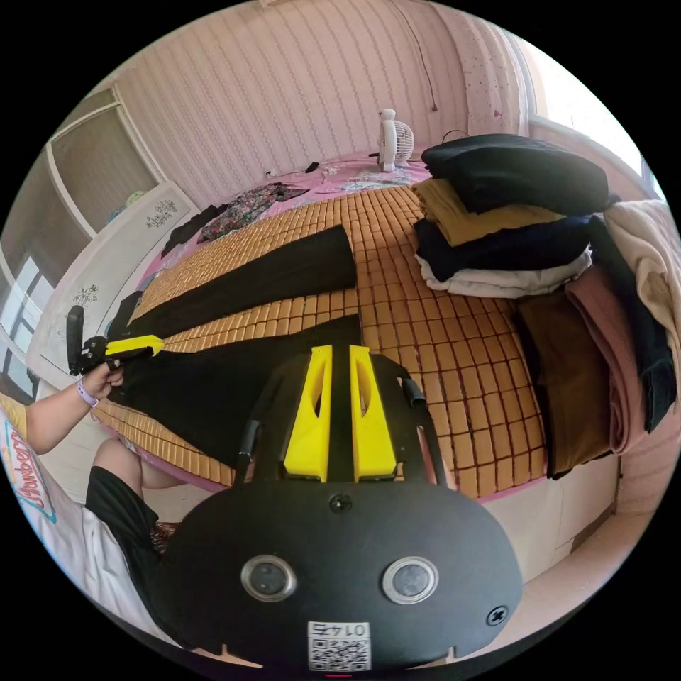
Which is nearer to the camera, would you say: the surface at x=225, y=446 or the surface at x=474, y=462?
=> The surface at x=474, y=462.
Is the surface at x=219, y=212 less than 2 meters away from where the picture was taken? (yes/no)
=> Yes.
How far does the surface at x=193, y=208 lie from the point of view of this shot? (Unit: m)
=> 1.252 meters.
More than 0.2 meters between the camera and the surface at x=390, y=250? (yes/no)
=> Yes.
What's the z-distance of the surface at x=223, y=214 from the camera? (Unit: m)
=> 0.672 meters.
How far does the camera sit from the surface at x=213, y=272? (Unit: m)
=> 0.521 meters.
